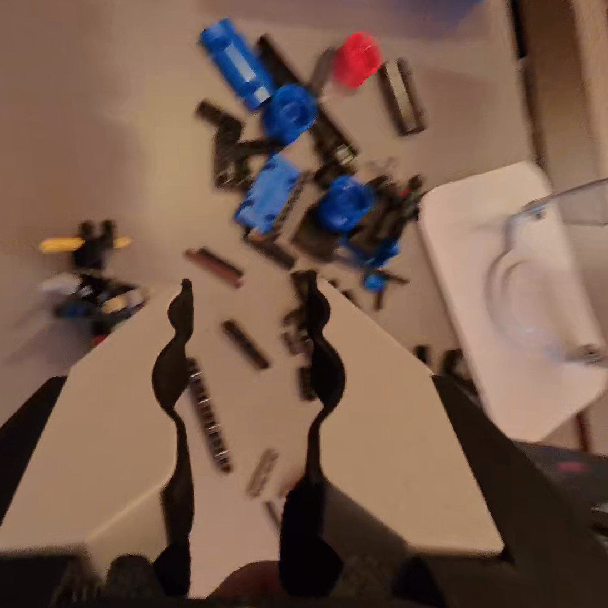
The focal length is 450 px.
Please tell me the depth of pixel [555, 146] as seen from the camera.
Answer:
Estimated at 483 millimeters.
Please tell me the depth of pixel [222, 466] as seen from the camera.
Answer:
Estimated at 252 millimeters.
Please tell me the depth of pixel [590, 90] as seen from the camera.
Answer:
Estimated at 533 millimeters.
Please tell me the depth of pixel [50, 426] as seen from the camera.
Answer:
Estimated at 74 millimeters.
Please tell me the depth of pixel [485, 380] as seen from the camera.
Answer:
Estimated at 376 millimeters.
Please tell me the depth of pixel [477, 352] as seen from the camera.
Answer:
Estimated at 376 millimeters.
